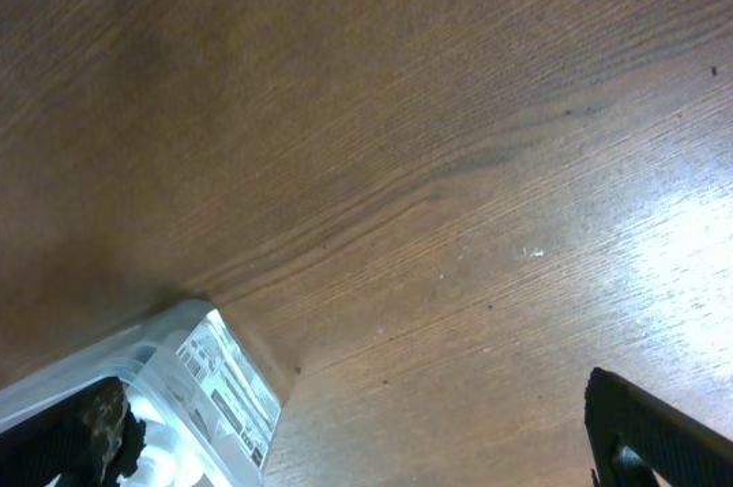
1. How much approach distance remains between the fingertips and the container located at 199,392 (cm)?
That'd be 11.8 cm.
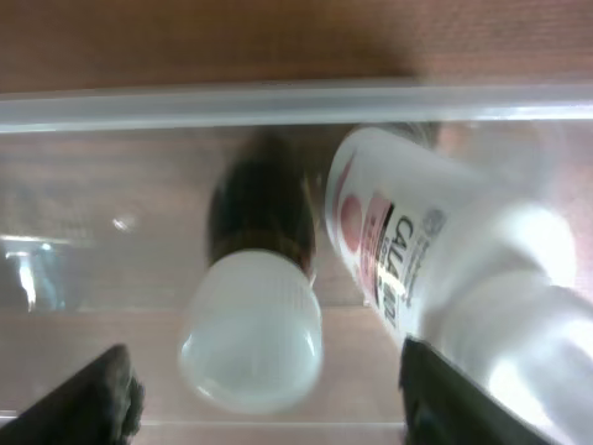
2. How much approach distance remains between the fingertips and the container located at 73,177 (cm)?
That'd be 12.0 cm.
